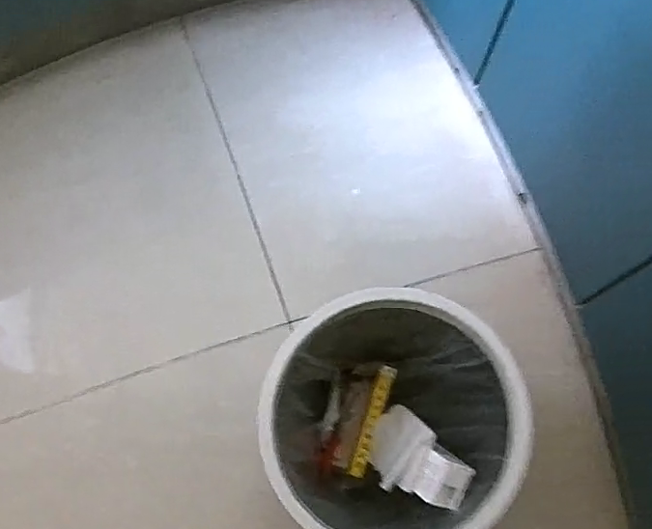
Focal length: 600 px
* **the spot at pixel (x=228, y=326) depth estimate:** 77.4 centimeters.
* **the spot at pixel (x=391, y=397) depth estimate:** 66.0 centimeters.
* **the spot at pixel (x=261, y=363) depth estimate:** 75.9 centimeters.
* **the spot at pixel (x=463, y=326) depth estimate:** 52.9 centimeters.
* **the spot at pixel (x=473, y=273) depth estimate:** 81.4 centimeters.
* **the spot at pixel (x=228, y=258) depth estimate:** 80.6 centimeters.
